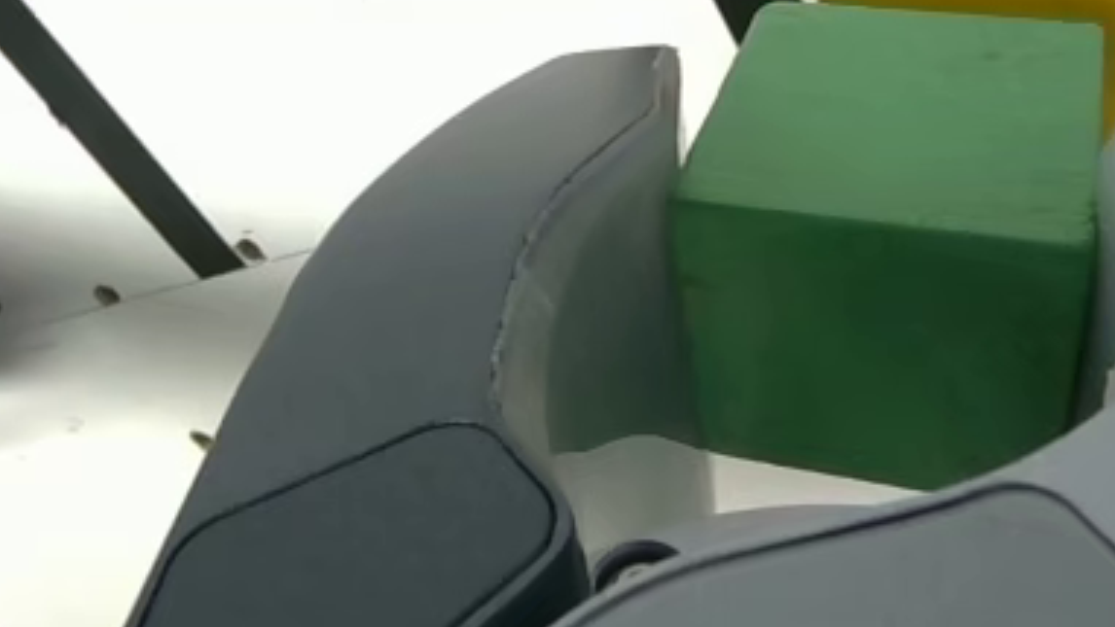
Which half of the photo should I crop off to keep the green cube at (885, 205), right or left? left
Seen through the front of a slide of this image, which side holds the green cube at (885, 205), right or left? right
